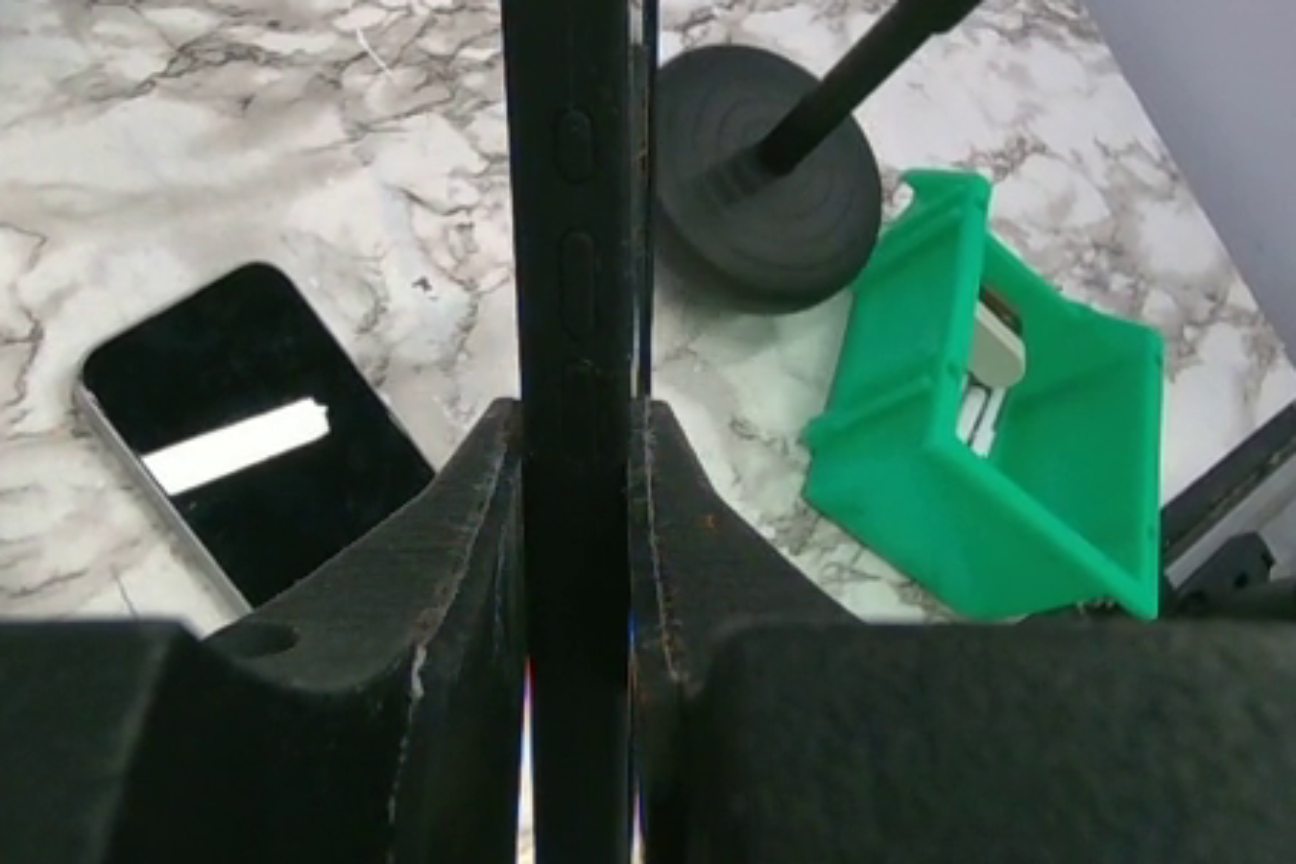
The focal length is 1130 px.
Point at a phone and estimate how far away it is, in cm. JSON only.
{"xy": [234, 404], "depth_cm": 32.1}
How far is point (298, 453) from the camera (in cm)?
32.6
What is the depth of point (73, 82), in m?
0.345
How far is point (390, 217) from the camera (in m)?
0.390
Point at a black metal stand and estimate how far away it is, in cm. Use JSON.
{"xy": [764, 194], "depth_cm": 43.3}
